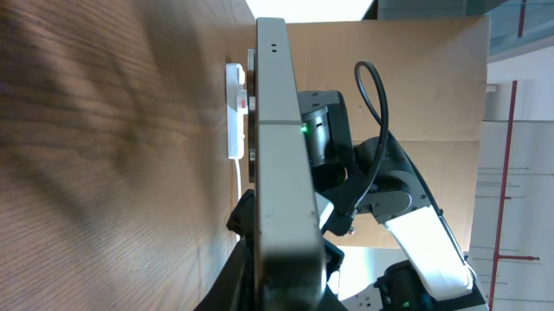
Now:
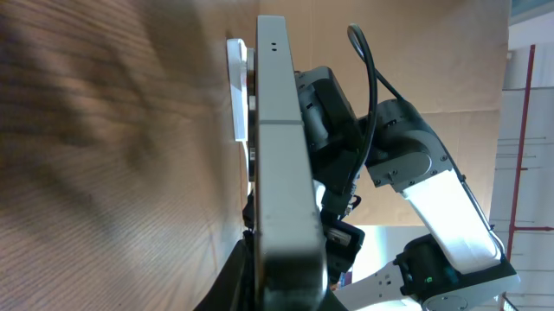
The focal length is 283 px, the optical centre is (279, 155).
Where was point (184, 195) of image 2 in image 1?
[178, 208]
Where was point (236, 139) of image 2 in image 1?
[229, 157]
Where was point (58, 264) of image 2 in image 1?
[66, 263]
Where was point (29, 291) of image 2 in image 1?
[41, 285]
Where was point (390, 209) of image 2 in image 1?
[376, 232]
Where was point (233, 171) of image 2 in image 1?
[224, 187]
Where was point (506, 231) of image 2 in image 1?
[491, 259]
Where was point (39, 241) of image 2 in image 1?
[53, 241]
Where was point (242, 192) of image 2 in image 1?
[232, 207]
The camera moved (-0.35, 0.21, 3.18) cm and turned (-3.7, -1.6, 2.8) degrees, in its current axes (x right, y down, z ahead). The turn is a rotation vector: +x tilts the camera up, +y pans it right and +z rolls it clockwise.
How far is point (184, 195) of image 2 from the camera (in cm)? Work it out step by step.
Same point in image 1: (178, 208)
Lens distortion: small
Without the rotation = (178, 208) rotated by (3.7, 1.6, -2.8) degrees = (190, 193)
Disparity in x = 190 - 184 = 6 px, too small to triangulate
Estimated depth ~ 35.2 cm
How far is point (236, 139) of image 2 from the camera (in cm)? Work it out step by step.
Same point in image 1: (229, 157)
Lens distortion: small
Without the rotation = (229, 157) rotated by (3.7, 1.6, -2.8) degrees = (237, 141)
Disparity in y = 141 - 139 = 2 px, too small to triangulate
Estimated depth ~ 58.7 cm
